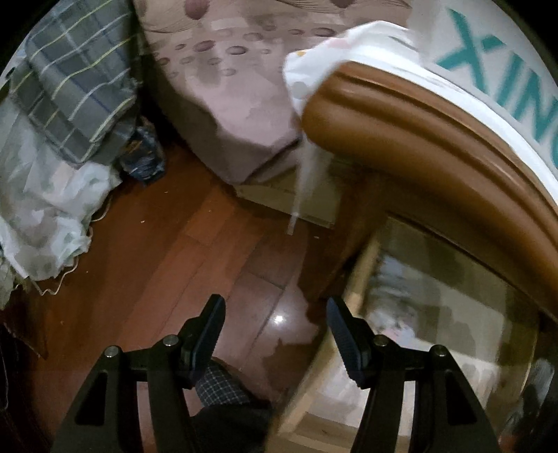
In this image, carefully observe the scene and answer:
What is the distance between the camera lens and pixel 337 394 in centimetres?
18.4

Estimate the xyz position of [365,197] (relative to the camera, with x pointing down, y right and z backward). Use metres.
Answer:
(-0.027, 0.057, -0.125)

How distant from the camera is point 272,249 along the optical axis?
1.797ft

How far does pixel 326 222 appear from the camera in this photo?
537 millimetres

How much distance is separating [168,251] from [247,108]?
1.436 feet

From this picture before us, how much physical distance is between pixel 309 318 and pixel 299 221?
256 mm

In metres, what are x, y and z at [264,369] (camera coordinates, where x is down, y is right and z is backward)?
(0.297, -0.025, -0.429)

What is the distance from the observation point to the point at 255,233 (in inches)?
22.49

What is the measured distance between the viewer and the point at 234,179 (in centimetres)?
51.0

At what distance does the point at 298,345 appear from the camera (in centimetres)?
44.8

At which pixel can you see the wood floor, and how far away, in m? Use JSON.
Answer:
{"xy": [167, 265], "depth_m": 0.549}

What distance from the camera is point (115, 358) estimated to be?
5.5 centimetres

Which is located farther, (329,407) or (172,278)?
(172,278)

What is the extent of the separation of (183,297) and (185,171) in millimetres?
451

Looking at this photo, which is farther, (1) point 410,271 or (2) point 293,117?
(2) point 293,117

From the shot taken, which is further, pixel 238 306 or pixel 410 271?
pixel 238 306

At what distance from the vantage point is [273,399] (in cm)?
39.9

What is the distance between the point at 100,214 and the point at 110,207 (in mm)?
58
